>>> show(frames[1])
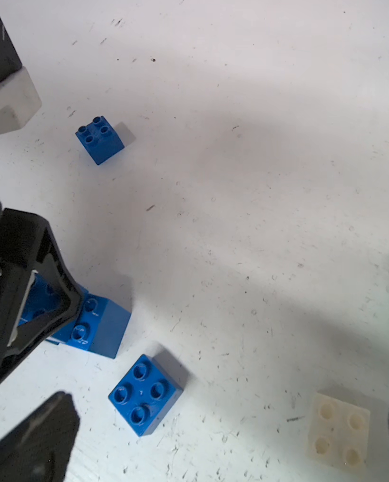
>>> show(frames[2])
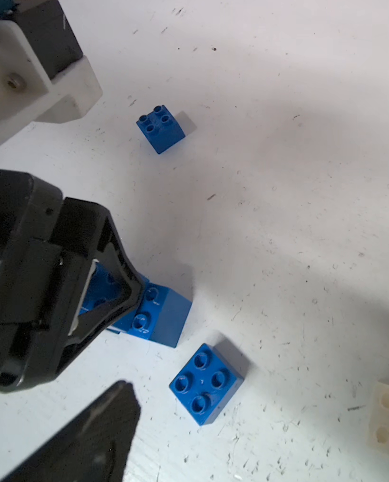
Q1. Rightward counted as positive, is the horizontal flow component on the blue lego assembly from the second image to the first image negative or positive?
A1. negative

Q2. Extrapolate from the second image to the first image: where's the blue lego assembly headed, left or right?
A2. left

